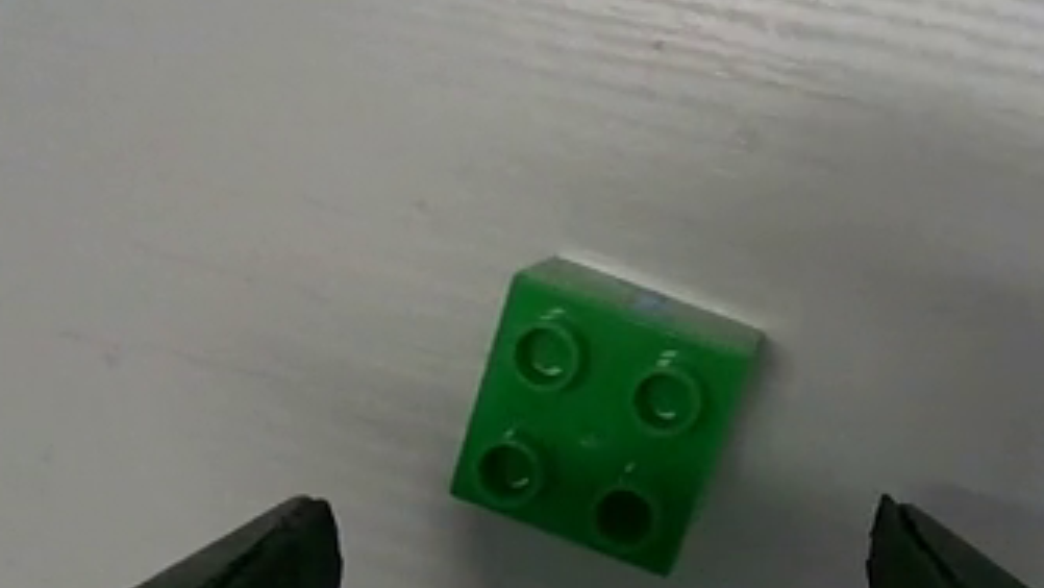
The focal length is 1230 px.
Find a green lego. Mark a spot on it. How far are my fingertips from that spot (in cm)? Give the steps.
Where the fingertips would meet: pixel (601, 534), depth: about 14.9 cm
Green lego: pixel (614, 380), depth: about 15.4 cm
Ahead = object depth - fingertip depth = 15.4 - 14.9 = 0.5 cm
Right of the fingertips: about 0.1 cm
Down from the fingertips: about -1.9 cm
Straight-line distance = sqrt(ahead^2 + right^2 + down^2) = sqrt(0.5^2 + 0.1^2 + (-1.9)^2) = 2.0 cm
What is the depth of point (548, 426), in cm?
15.8
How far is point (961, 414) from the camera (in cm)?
16.7
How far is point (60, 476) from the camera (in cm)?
19.5
